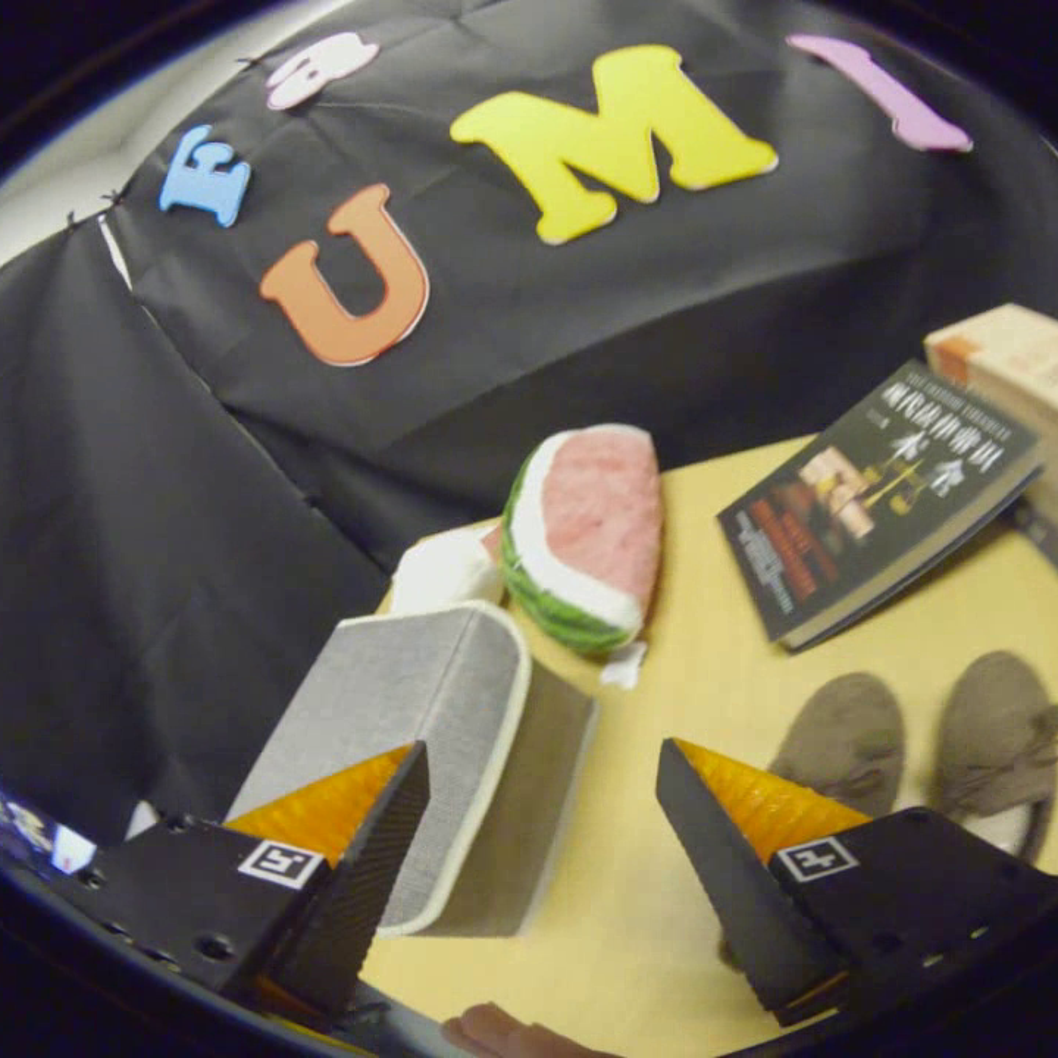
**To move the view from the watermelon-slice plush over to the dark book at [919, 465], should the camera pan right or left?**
right

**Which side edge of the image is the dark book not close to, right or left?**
left

